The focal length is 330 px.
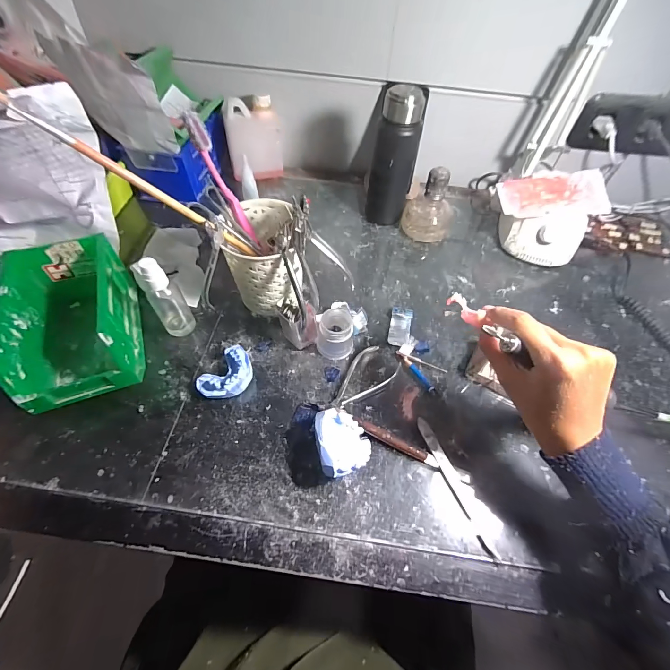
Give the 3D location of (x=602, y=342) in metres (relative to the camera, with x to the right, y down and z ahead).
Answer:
(0.352, 0.010, 0.435)

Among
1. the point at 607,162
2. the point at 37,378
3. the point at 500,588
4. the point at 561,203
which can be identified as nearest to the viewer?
the point at 500,588

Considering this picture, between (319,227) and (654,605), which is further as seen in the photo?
(319,227)

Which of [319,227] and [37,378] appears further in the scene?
[319,227]

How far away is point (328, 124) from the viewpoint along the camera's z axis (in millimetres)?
582

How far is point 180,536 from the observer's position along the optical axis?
0.970 feet

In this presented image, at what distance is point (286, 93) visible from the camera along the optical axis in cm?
55.9

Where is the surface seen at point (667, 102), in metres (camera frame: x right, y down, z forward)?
(0.496, -0.346, 0.492)

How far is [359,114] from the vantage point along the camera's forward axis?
1.868 feet

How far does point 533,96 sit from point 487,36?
279mm

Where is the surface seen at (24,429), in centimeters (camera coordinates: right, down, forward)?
(-31.8, 9.7, 33.8)

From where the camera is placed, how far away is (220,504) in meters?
0.311

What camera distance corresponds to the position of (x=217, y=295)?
0.454m

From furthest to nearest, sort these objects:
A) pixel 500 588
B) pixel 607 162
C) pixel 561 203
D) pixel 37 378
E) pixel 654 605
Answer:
pixel 607 162 → pixel 561 203 → pixel 37 378 → pixel 500 588 → pixel 654 605

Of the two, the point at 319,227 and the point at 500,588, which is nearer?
the point at 500,588

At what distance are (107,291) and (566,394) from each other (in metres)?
0.436

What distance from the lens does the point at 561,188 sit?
483 millimetres

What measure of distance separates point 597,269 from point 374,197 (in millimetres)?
365

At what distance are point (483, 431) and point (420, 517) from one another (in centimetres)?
11.8

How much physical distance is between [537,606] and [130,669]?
57.5cm

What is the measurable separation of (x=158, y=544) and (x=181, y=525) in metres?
0.021

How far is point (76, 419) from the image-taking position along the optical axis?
13.69 inches

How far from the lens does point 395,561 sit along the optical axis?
0.292m
